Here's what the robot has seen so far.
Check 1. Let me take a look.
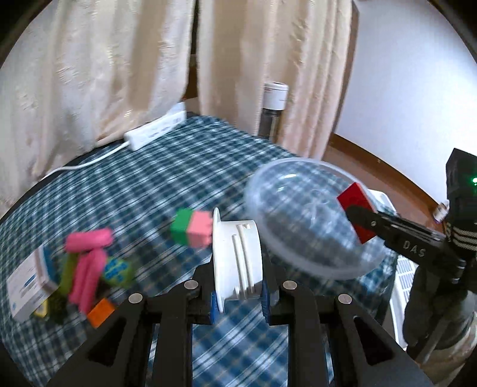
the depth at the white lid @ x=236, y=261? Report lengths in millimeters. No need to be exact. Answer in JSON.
{"estimate_mm": 93}
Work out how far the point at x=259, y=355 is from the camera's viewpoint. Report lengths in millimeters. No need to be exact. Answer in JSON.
{"estimate_mm": 127}
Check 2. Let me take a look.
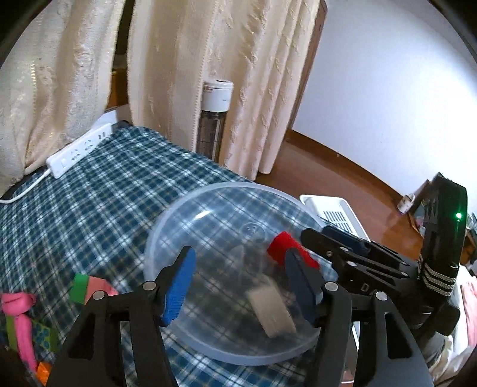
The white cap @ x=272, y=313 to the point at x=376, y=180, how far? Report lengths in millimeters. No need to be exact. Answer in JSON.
{"estimate_mm": 2816}
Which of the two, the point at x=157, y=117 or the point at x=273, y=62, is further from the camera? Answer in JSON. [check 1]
{"estimate": "point at x=273, y=62"}
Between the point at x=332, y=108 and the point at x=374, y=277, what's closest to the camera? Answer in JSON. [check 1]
{"estimate": "point at x=374, y=277"}
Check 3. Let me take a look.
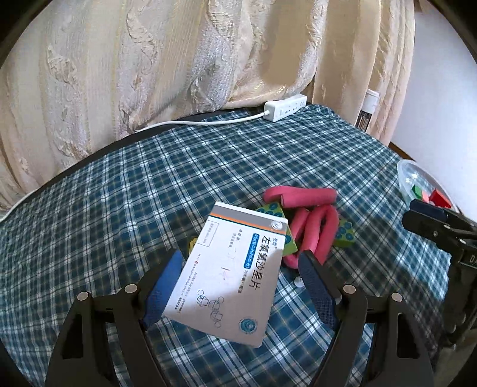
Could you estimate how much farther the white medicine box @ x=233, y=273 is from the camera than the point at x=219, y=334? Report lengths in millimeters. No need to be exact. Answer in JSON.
{"estimate_mm": 28}
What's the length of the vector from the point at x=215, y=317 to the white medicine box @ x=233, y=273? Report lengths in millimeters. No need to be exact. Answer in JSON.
{"estimate_mm": 30}
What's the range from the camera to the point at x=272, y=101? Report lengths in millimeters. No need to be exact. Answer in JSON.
{"estimate_mm": 374}
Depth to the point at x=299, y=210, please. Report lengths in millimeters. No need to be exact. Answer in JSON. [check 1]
{"estimate_mm": 267}
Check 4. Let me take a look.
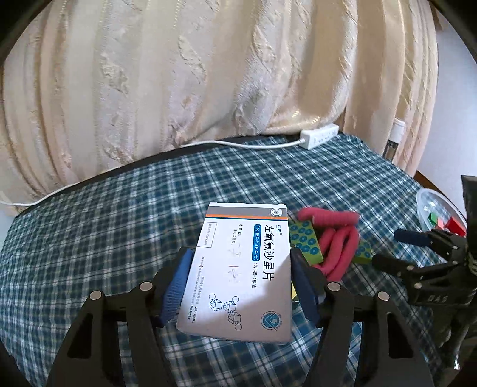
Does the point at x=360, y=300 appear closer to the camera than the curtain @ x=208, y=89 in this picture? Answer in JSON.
{"estimate": true}
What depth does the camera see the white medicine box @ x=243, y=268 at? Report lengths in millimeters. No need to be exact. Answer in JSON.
{"estimate_mm": 107}
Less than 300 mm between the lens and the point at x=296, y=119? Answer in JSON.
{"estimate": false}
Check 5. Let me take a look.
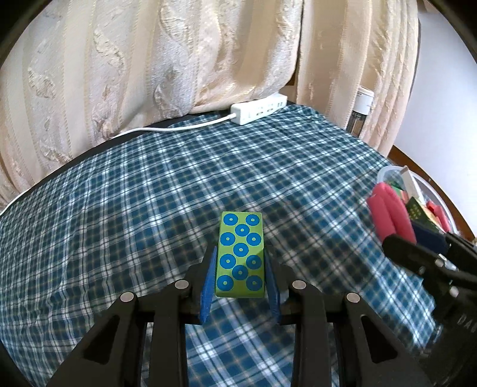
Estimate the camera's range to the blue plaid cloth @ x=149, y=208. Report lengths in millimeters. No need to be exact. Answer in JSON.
{"estimate_mm": 216}
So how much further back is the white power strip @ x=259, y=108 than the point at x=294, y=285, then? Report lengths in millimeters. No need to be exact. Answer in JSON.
{"estimate_mm": 308}
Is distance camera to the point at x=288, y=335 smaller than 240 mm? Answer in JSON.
{"estimate": true}
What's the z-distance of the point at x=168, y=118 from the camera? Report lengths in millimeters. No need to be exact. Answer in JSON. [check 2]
{"estimate_mm": 471}
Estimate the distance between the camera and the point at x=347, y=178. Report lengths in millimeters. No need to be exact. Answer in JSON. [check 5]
{"estimate_mm": 267}
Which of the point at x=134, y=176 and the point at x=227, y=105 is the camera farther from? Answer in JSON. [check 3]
{"estimate": "point at x=227, y=105"}
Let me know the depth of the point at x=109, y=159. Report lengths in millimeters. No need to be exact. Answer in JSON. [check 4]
{"estimate_mm": 358}
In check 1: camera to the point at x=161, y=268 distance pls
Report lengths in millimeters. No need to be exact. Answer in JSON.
{"estimate_mm": 185}
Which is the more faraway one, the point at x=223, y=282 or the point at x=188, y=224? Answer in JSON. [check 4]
{"estimate": "point at x=188, y=224"}
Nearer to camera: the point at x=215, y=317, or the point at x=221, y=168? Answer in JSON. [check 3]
{"estimate": "point at x=215, y=317"}
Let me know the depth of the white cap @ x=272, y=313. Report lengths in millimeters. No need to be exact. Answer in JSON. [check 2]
{"estimate_mm": 152}
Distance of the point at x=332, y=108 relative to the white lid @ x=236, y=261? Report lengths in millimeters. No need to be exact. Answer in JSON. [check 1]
{"estimate_mm": 1441}
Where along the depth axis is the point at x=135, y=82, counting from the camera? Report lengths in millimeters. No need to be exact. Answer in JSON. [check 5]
{"estimate_mm": 262}
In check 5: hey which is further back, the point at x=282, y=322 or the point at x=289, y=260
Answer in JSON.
{"estimate": "point at x=289, y=260"}
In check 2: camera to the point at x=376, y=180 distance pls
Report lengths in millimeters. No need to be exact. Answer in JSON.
{"estimate_mm": 2123}
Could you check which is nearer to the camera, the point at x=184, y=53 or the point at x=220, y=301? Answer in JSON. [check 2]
{"estimate": "point at x=220, y=301"}
